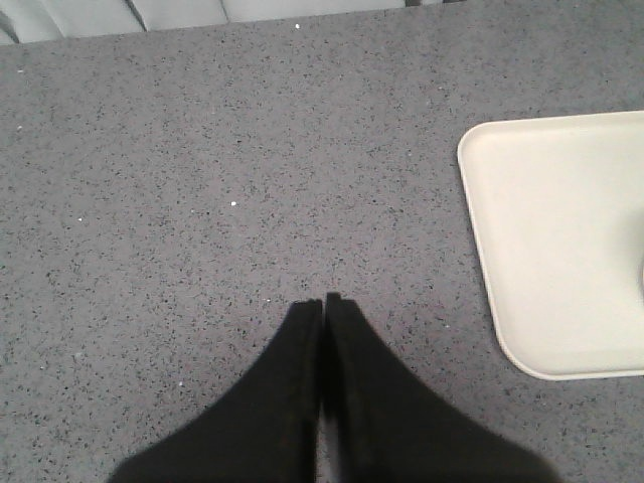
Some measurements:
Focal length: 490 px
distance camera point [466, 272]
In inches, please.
The depth is 15.3 inches.
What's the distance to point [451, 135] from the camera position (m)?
Point [451, 135] sits about 0.452 meters away.
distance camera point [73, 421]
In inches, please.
Somewhere near 13.8 inches.
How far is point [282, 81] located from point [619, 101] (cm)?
That's roughly 31.8 centimeters.
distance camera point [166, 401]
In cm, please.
Maybe 35.3 centimeters.
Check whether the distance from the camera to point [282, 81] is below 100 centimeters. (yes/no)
yes
